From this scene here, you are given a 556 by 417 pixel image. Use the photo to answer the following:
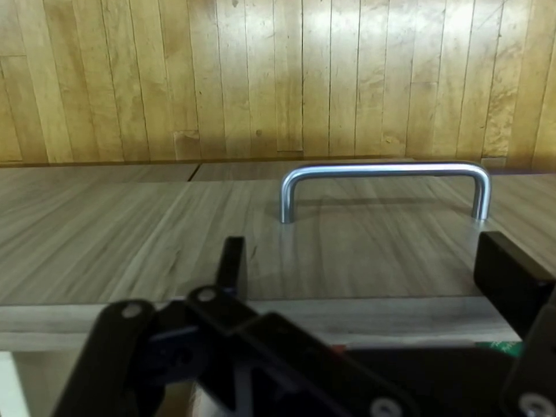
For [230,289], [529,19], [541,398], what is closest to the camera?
[541,398]

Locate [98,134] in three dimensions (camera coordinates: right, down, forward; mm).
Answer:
(-391, -161, 929)

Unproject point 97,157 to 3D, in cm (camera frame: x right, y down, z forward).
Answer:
(-40.1, -11.2, 94.4)

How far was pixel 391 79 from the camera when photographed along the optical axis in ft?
2.928

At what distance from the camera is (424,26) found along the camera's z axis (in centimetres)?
85.6

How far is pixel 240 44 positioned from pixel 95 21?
0.294m

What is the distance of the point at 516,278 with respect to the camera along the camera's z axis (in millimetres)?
132

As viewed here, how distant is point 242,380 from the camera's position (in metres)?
0.098

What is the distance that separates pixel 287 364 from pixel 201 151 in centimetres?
88.7

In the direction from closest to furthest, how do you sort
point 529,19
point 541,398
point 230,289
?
point 541,398
point 230,289
point 529,19

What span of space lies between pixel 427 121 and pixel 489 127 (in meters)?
0.139

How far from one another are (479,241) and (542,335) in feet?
0.228

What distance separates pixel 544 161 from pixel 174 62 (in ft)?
2.752

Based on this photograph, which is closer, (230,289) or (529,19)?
(230,289)

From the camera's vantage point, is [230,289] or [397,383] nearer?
[397,383]

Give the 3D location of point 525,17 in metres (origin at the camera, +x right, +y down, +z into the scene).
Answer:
(0.496, -0.383, 0.849)

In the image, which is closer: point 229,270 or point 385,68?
point 229,270

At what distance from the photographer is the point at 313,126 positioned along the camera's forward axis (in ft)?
3.031

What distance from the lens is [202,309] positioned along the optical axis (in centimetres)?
11.0

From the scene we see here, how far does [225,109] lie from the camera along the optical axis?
0.912 metres

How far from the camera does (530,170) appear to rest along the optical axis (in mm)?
959

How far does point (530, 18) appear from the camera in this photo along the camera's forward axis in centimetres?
85.0

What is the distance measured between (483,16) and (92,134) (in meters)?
0.850
